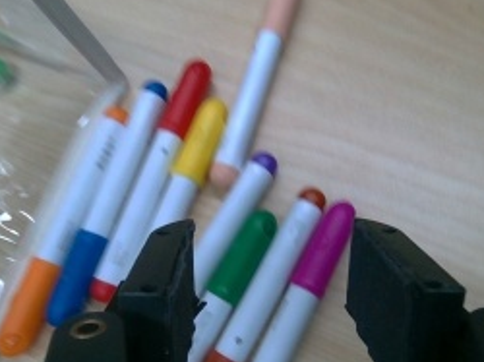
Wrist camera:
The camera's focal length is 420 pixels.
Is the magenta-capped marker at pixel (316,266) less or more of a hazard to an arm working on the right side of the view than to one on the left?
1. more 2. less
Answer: 1
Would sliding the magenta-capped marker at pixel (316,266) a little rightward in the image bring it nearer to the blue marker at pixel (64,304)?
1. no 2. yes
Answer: 1
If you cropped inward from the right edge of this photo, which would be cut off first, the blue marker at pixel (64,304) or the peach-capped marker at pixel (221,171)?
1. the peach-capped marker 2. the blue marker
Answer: 1
